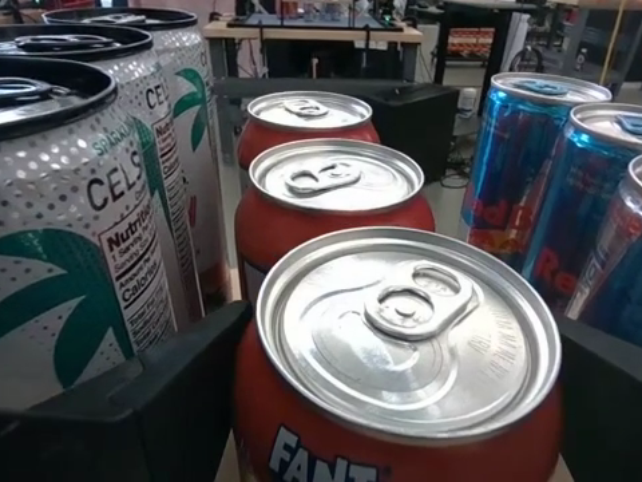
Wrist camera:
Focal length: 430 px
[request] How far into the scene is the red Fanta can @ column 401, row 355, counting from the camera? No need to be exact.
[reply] 7 centimetres
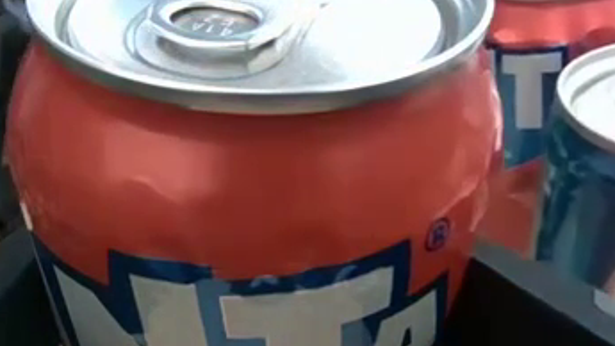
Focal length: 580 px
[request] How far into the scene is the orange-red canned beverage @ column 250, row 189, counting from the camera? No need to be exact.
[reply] 6 centimetres
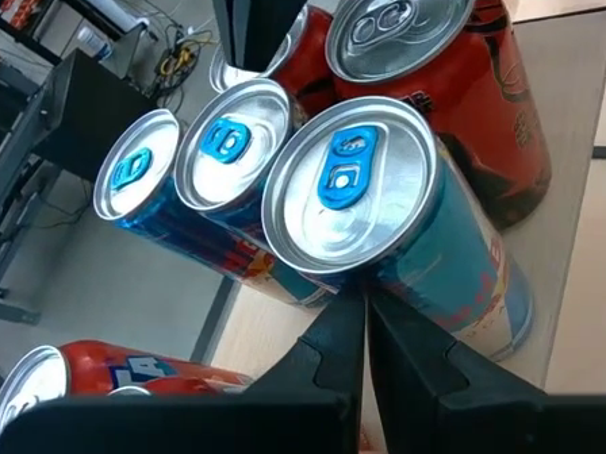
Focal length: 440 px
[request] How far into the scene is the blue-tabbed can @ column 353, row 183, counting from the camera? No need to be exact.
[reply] 11 centimetres
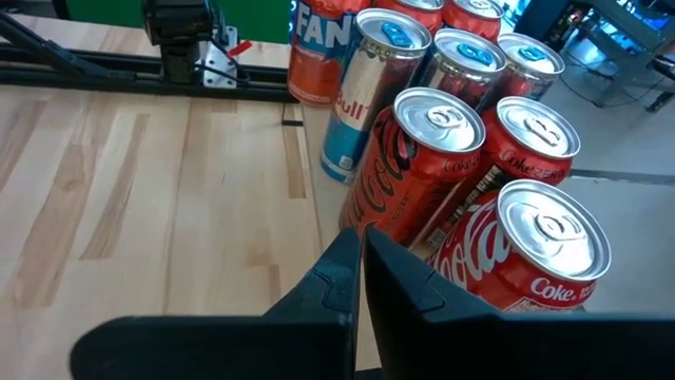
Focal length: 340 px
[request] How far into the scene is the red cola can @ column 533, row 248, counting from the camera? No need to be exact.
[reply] 15 centimetres
